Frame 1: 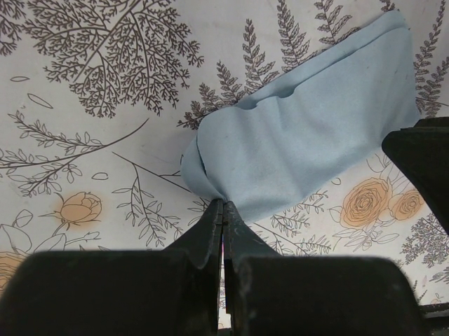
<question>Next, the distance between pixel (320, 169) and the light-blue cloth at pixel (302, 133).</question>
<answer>0.027 metres</answer>
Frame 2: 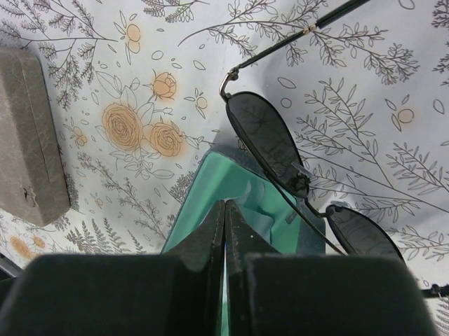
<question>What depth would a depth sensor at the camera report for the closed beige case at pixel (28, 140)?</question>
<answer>0.227 metres</answer>
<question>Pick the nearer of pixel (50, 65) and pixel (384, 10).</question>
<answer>Pixel (384, 10)</answer>
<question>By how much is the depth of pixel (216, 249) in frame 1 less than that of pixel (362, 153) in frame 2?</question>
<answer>0.074 metres</answer>
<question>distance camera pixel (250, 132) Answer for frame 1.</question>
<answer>0.135 metres</answer>
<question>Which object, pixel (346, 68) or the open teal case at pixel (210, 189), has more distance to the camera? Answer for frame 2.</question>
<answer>The open teal case at pixel (210, 189)</answer>
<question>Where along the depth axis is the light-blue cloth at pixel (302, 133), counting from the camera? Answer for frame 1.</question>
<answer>0.144 metres</answer>
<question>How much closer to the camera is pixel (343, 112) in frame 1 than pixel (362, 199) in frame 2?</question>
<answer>0.024 metres</answer>
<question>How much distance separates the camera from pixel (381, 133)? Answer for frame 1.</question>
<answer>0.156 metres</answer>
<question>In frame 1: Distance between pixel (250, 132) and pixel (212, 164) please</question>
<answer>0.025 metres</answer>
